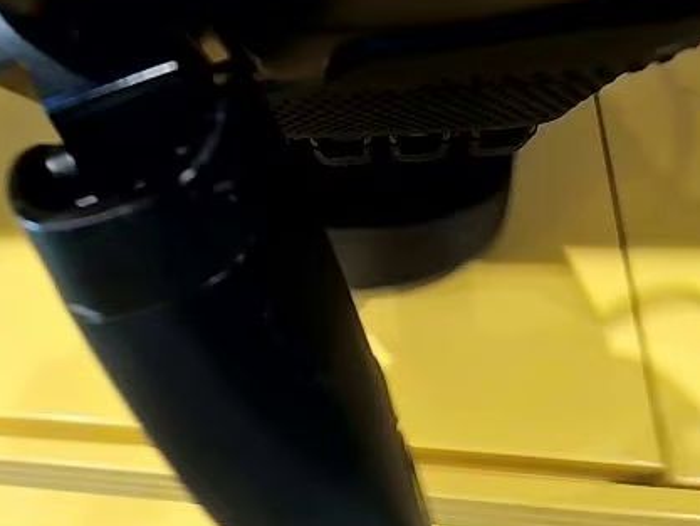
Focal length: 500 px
3D distance between the spot at (172, 404) and the spot at (29, 93): 3.8 centimetres
3D distance between the spot at (281, 503) and the spot at (541, 88): 6.2 centimetres
3D distance between the spot at (151, 427) and the spot at (62, 254): 2.3 centimetres
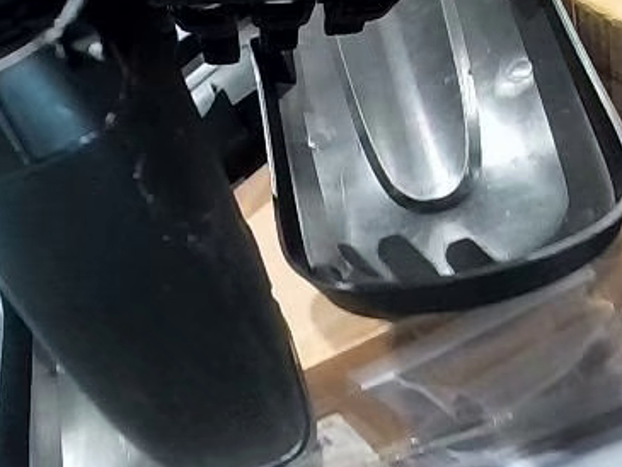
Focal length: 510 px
3D distance between the spot at (55, 275) and the spot at (77, 198): 1.2 centimetres
3D distance between the spot at (457, 92) and the spot at (358, 154): 4.9 centimetres
3D distance between the spot at (379, 94) and the spot at (527, 123): 6.3 centimetres
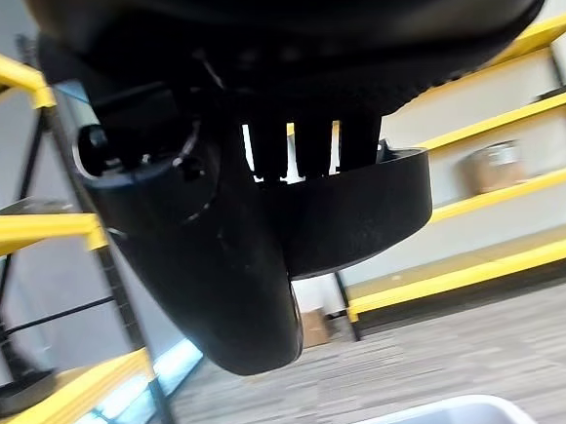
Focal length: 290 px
3D distance between the spot at (224, 359) and the spot at (385, 349): 136.2 centimetres
3D distance between the spot at (264, 269) and the spot at (119, 113): 4.1 centimetres
3D distance between the spot at (242, 385) and the spot at (204, 258): 151.0 centimetres
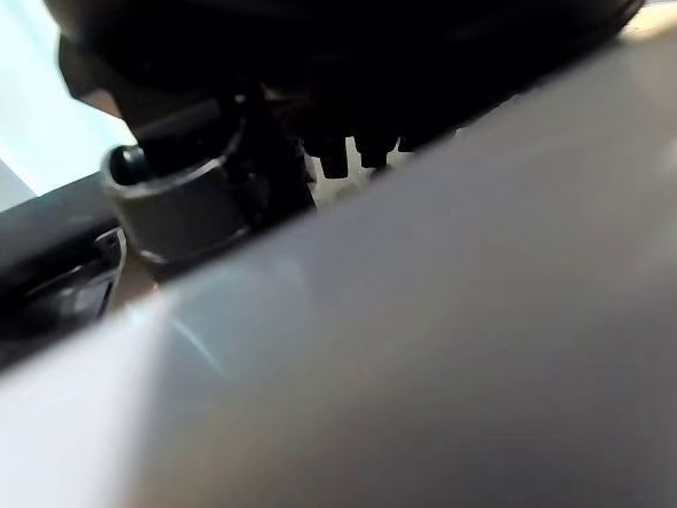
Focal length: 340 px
3D distance between the spot at (624, 252) and the spot at (592, 88): 7.9 centimetres
3D distance between the spot at (222, 485) and the spot at (136, 339): 5.4 centimetres
3D distance between the spot at (639, 437) and the spot at (360, 209): 8.5 centimetres
